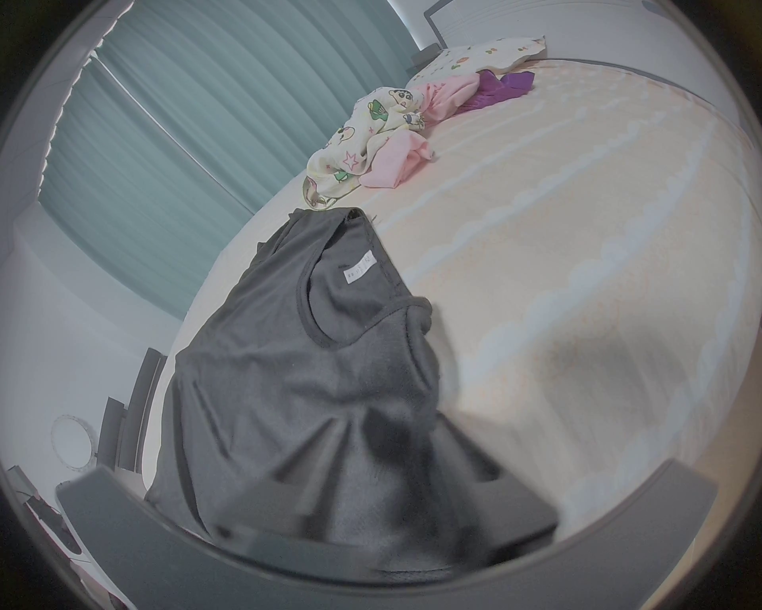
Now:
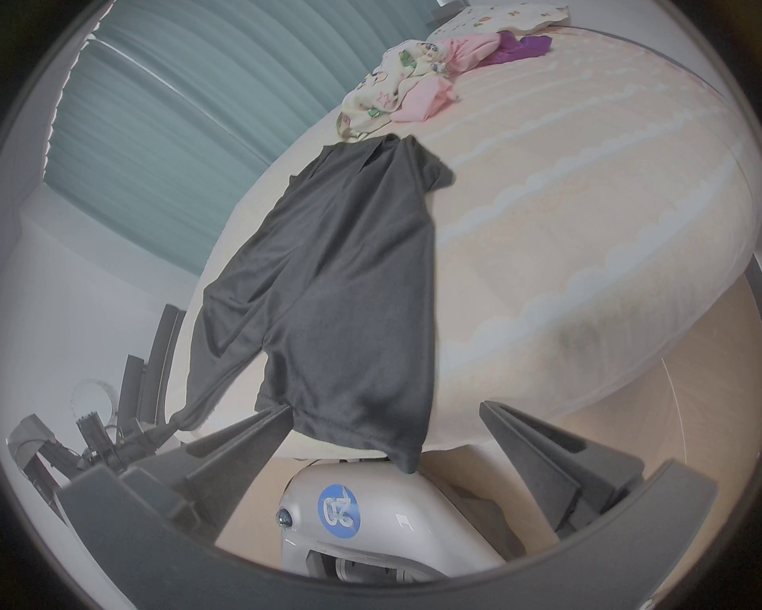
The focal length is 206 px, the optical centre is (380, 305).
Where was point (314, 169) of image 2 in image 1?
[279, 242]
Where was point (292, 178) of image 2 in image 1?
[260, 245]
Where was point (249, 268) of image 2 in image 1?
[212, 352]
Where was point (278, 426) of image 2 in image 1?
on the gripper
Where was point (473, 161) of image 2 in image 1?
[452, 262]
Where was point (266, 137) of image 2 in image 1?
[251, 186]
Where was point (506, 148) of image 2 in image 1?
[497, 240]
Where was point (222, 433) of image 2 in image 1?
on the gripper
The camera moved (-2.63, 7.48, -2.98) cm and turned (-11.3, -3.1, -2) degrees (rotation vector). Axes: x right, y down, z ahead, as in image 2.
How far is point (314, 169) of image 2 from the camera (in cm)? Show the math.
In image 1: (279, 242)
Lens distortion: too large to triangulate
Depth by eye ≈ 31.1 cm
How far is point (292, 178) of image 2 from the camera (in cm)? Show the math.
In image 1: (260, 245)
Lens distortion: too large to triangulate
Depth by eye ≈ 37.9 cm
